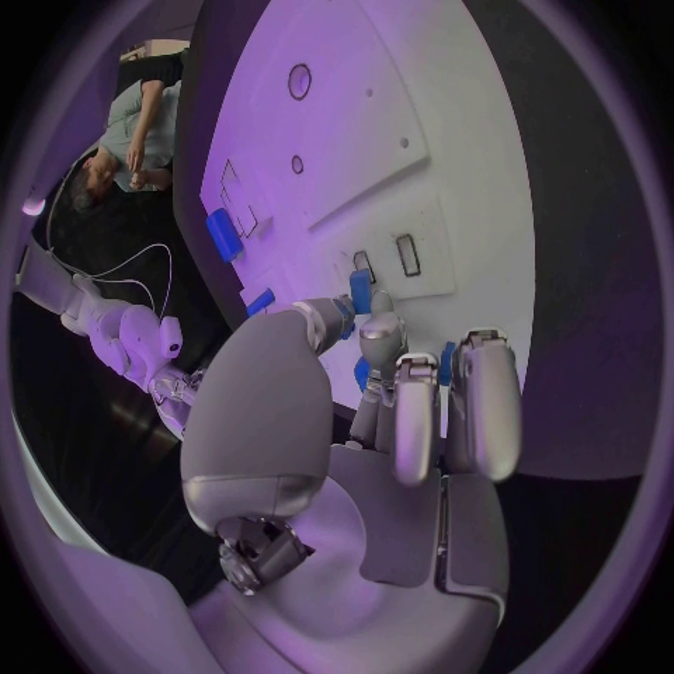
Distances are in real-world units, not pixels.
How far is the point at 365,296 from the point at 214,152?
252 millimetres

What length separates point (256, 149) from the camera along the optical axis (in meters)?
0.138

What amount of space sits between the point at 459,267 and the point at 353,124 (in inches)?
3.91

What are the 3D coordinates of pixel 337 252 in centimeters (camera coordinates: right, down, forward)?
(-0.2, -5.7, 15.2)

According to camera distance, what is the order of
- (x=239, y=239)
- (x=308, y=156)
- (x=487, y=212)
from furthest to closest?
(x=239, y=239) → (x=308, y=156) → (x=487, y=212)

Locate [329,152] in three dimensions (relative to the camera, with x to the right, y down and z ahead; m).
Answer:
(-0.008, -0.101, 0.107)

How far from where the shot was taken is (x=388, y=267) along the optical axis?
0.434 feet

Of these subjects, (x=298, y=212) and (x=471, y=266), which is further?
(x=298, y=212)

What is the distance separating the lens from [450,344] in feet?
0.455

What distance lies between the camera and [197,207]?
0.274 metres

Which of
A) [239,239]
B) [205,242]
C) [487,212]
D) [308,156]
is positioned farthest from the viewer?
[205,242]

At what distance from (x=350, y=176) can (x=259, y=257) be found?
6.55 inches

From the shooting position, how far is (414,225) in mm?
105

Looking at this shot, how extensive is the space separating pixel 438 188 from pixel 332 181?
7.2 centimetres

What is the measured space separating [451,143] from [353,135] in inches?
2.31

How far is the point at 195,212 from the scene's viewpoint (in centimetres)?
29.1

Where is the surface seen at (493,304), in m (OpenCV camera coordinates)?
(0.104, -0.018, 0.104)

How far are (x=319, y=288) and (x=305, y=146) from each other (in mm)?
108

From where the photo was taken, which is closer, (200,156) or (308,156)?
(308,156)

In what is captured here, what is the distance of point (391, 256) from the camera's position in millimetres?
126

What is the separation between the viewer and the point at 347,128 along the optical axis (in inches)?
3.63

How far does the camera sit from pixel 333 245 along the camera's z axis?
5.96 inches

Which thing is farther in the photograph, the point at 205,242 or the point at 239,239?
the point at 205,242
